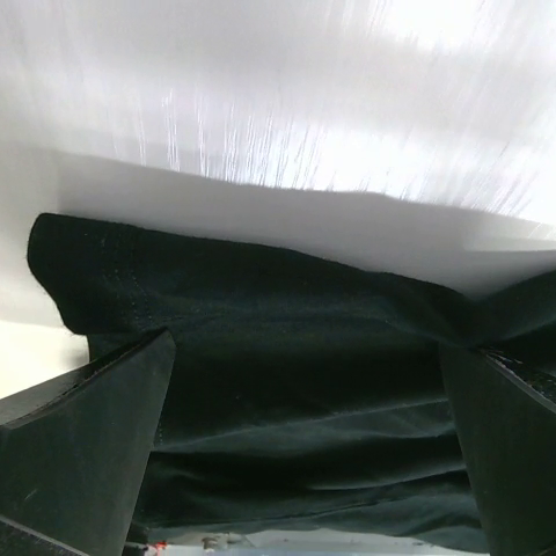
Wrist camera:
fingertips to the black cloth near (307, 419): 1.2in.
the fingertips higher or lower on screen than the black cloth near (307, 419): Higher.
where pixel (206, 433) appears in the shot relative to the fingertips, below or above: Below.
